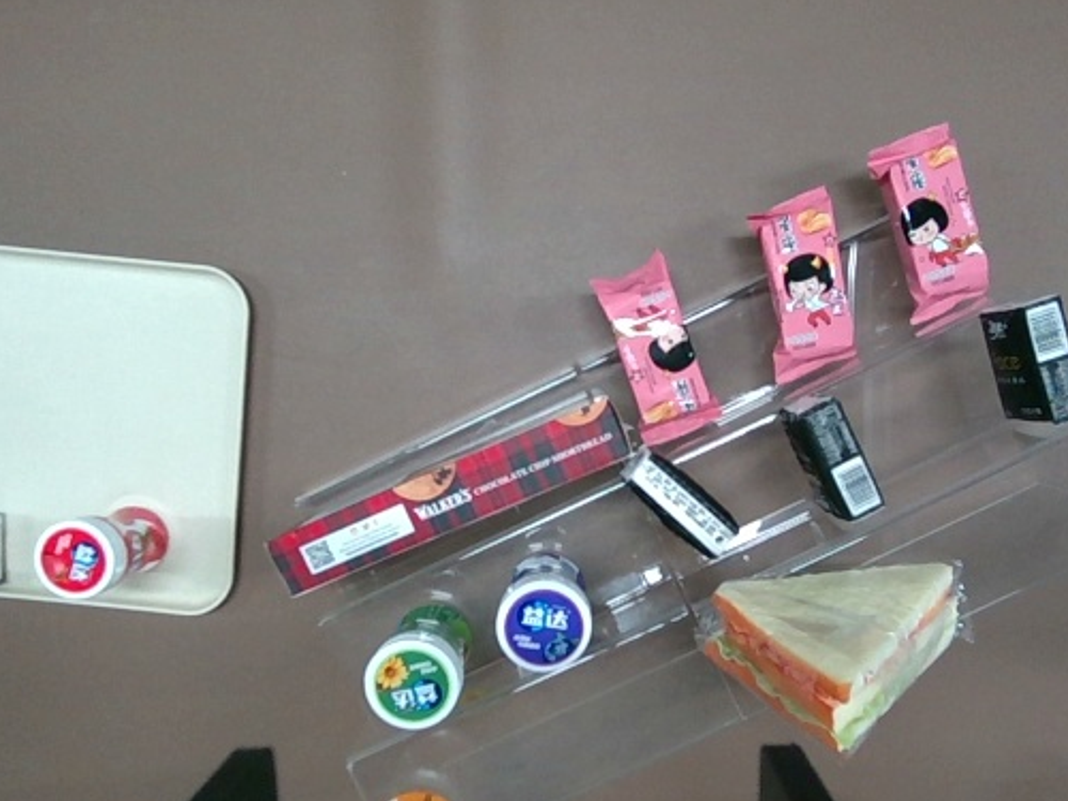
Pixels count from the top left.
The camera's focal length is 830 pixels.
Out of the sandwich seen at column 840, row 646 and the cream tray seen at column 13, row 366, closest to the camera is the sandwich.
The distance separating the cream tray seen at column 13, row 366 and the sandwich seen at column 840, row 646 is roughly 61.9 centimetres.
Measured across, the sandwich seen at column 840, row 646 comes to 12.5 centimetres.
